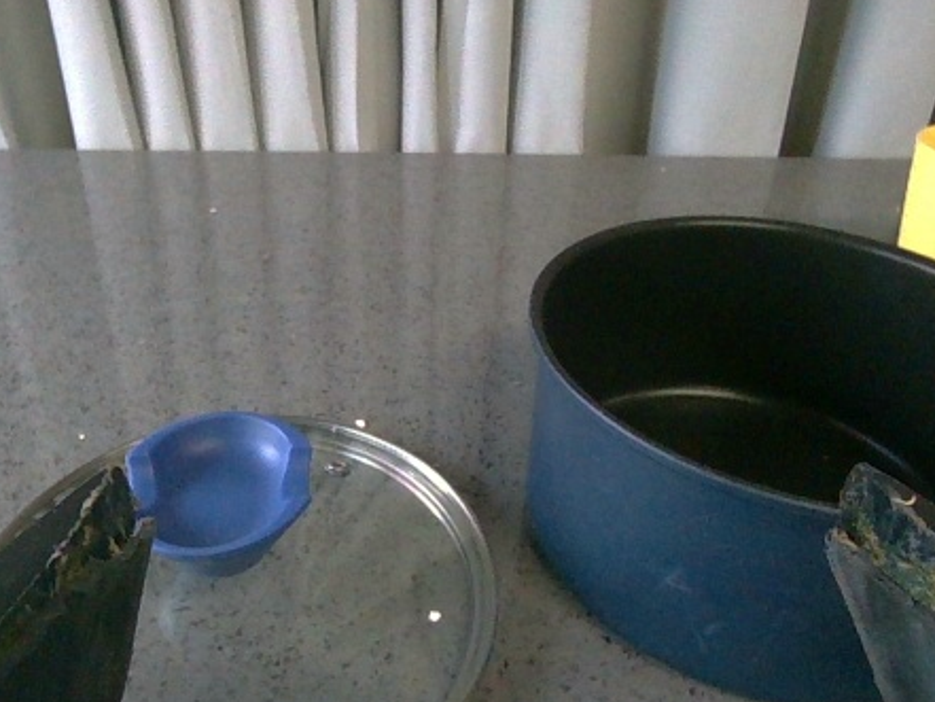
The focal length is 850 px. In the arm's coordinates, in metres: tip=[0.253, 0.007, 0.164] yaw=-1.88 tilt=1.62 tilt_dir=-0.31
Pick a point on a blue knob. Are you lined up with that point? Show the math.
Blue knob: pixel (219, 486)
Going straight down, the gripper lands: below the picture
Gap right in the picture: about -0.061 m
Gap up in the picture: about 0.129 m
Picture right, in the arm's axes = (cos(yaw), sin(yaw)) = (cos(-1.88), sin(-1.88)) = (-0.304, -0.953)
Picture up, in the arm's axes = (-sin(yaw), cos(yaw)) = (0.953, -0.304)
Move = gap right * picture right + gap up * picture up = -0.061 * (-0.304, -0.953) + 0.129 * (0.953, -0.304) = (0.141, 0.019) m
Target = tip + move = (0.253, 0.007) + (0.141, 0.019) = (0.394, 0.026) m
Length of the move = sqrt(0.141^2 + 0.019^2) = 0.142 m
Lined up (within 0.02 m)? 0.142 >= 0.02, so no
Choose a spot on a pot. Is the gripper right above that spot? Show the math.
Pot: pixel (777, 461)
Going straight down, the gripper lands: below the picture
Gap right in the picture: about 0.149 m
Gap up in the picture: about 0.191 m
Picture right, in the arm's axes = (cos(yaw), sin(yaw)) = (cos(-1.88), sin(-1.88)) = (-0.304, -0.953)
Picture up, in the arm's axes = (-sin(yaw), cos(yaw)) = (0.953, -0.304)
Move = gap right * picture right + gap up * picture up = 0.149 * (-0.304, -0.953) + 0.191 * (0.953, -0.304) = (0.137, -0.200) m
Target = tip + move = (0.253, 0.007) + (0.137, -0.200) = (0.390, -0.193) m
Length of the move = sqrt(0.137^2 + (-0.200)^2) = 0.242 m
Lined up (within 0.02 m)? 0.242 >= 0.02, so no
